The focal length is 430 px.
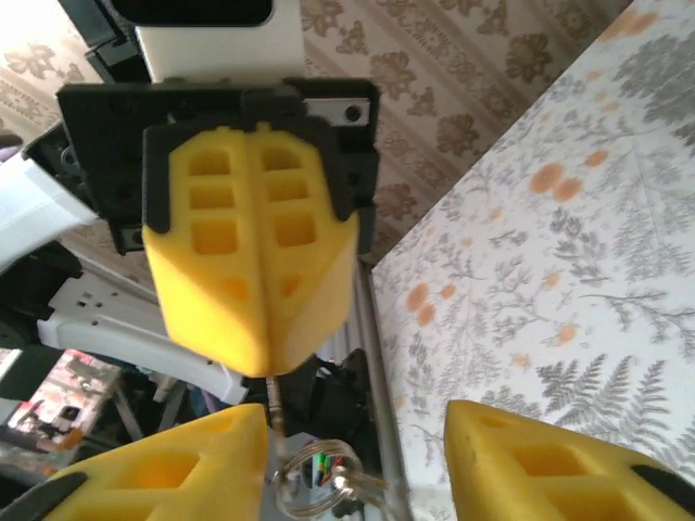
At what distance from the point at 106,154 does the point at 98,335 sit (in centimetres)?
31.3

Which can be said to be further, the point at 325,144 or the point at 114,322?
the point at 114,322

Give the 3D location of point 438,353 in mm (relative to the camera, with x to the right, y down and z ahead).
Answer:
(93, 99, 450)

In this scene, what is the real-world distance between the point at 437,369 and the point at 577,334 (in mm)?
150

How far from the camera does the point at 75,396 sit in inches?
125.29

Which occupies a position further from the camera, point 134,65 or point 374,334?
point 374,334

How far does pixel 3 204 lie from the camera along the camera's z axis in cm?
26.1

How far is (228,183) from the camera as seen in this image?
105mm

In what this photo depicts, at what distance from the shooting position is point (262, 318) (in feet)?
0.287

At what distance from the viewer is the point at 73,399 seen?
3166 millimetres

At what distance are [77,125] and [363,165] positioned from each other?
0.093 m

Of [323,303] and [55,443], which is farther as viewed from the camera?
[55,443]

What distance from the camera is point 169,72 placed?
134mm

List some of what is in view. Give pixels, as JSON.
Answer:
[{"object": "thin metal key", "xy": [276, 409]}, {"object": "key ring", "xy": [313, 478]}]

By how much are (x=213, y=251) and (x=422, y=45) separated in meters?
0.583

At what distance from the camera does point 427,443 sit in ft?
1.298

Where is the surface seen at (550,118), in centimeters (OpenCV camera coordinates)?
(24.2, -17.1, 51.0)

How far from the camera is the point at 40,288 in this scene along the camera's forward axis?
376 mm
